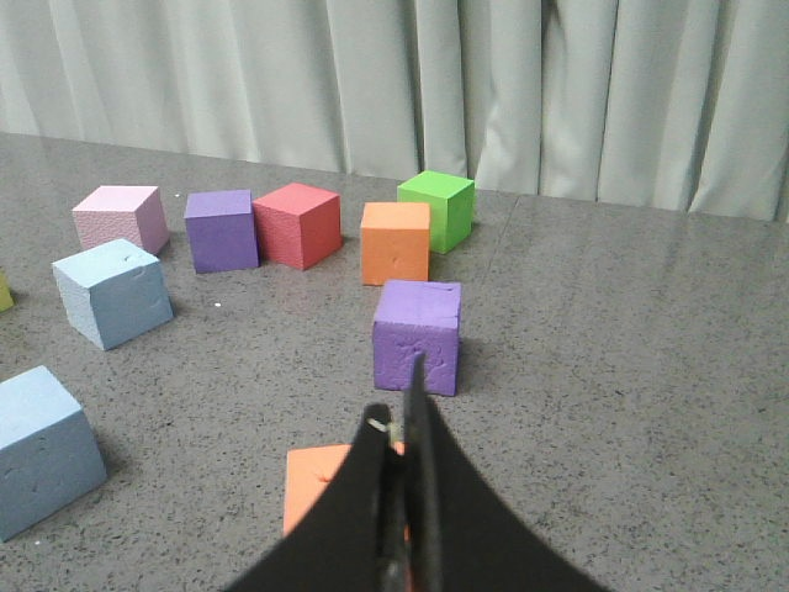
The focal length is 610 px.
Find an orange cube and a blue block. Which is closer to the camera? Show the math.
Orange cube: at (396, 228), depth ~ 53.7 cm
Blue block: at (114, 292), depth ~ 47.3 cm
Depths: 47.3 < 53.7
Closer to the camera: blue block
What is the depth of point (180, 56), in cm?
83.8
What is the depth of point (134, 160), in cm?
87.6
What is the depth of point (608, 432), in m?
0.40
